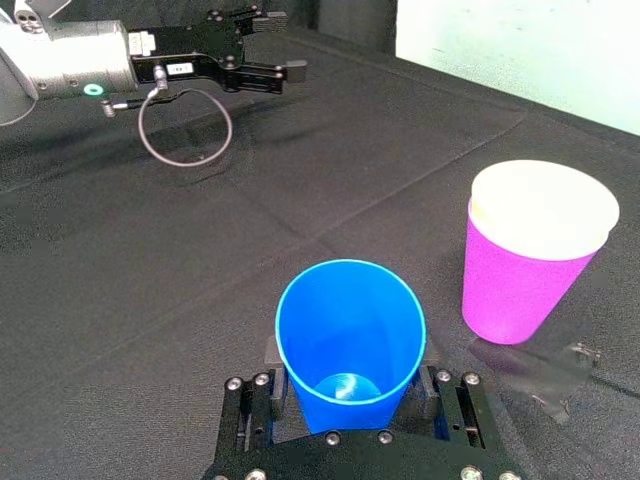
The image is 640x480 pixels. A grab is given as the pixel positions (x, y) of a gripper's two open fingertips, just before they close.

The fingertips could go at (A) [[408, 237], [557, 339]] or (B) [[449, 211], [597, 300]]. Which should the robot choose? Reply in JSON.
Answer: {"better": "B", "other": "slips"}

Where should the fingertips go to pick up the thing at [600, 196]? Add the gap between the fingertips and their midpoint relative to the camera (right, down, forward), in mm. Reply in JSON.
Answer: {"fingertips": [[445, 218], [618, 270]], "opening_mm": 85, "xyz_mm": [105, -2, 204]}

